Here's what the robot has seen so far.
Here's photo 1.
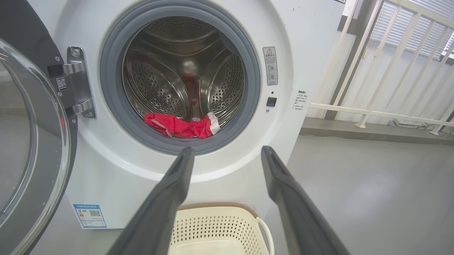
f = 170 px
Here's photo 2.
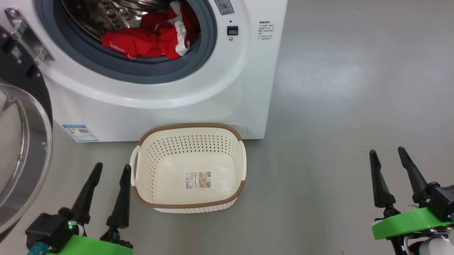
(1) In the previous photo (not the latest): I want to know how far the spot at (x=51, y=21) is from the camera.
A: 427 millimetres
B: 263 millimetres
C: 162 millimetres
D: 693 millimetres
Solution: B
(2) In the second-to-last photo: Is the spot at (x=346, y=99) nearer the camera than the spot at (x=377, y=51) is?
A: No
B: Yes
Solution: A
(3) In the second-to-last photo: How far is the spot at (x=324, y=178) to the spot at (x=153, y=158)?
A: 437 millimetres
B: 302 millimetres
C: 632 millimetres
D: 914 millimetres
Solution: D
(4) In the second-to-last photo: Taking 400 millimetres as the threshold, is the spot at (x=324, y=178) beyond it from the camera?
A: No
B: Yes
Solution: B
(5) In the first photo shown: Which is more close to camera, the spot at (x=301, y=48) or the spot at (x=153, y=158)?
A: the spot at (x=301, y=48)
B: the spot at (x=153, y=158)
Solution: A
